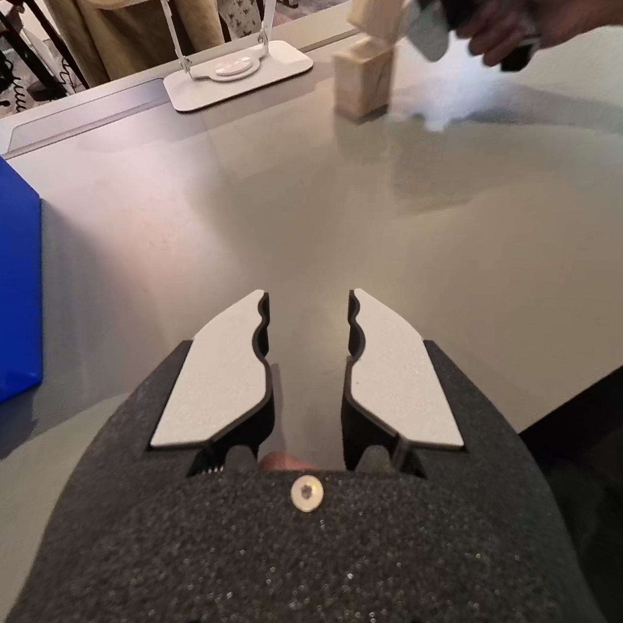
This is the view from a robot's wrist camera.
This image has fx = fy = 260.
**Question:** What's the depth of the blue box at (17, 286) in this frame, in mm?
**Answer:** 207 millimeters

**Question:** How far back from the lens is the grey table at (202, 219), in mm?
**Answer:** 257 millimeters

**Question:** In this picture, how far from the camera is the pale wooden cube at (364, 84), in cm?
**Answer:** 29.0 centimeters

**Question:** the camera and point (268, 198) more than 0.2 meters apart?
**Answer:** yep

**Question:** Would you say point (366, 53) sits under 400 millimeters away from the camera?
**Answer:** yep

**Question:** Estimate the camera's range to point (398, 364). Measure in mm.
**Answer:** 83 millimeters

